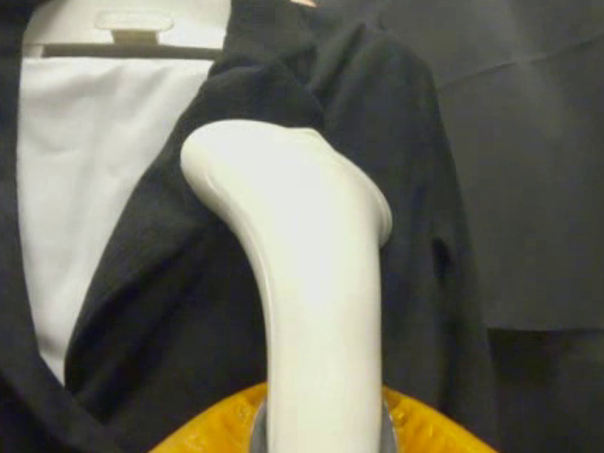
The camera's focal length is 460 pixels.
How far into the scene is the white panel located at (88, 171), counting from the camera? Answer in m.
0.192 meters
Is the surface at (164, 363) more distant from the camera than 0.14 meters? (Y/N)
Y
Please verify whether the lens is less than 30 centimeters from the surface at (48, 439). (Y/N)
Y
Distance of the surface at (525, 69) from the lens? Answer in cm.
48.1 centimeters
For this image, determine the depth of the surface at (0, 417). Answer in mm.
146 millimeters
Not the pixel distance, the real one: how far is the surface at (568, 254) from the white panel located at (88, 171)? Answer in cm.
46.5 centimeters
